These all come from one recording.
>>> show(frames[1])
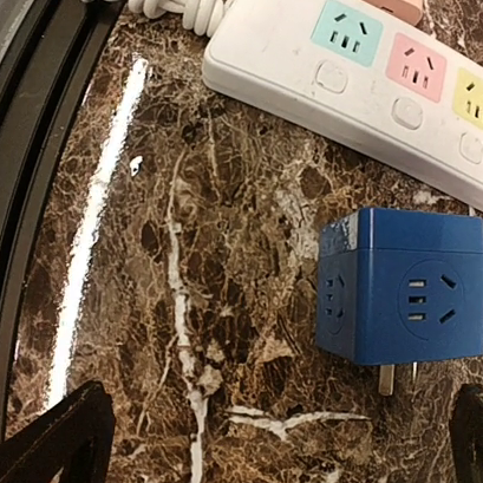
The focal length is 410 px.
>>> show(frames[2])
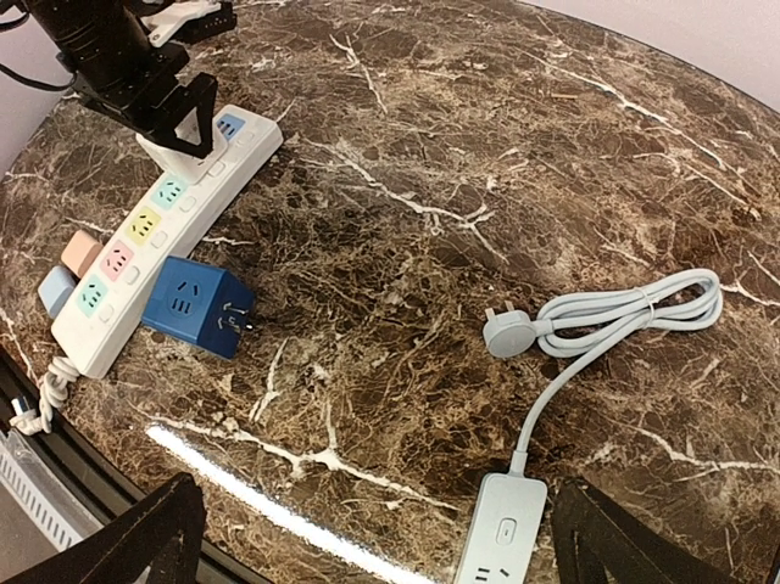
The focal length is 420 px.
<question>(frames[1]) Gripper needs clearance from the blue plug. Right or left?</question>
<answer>left</answer>
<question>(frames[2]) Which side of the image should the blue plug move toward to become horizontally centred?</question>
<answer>right</answer>
